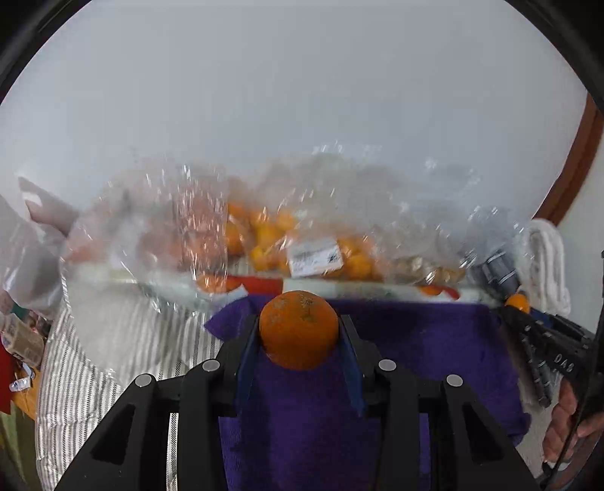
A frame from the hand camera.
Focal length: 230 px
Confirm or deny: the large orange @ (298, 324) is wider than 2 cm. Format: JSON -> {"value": true}
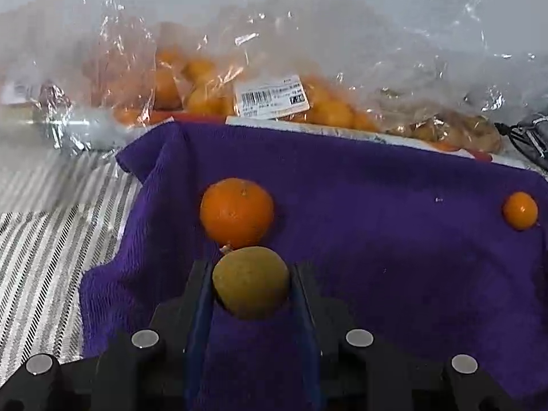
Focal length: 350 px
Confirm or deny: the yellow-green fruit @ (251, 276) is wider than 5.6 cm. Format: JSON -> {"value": false}
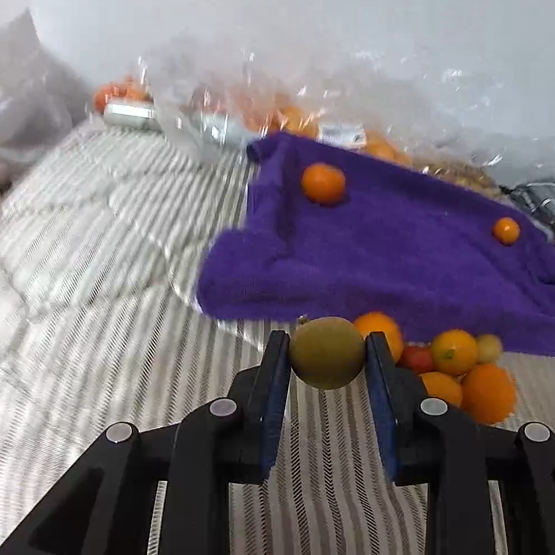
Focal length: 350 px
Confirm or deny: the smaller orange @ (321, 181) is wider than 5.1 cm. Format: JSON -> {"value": false}
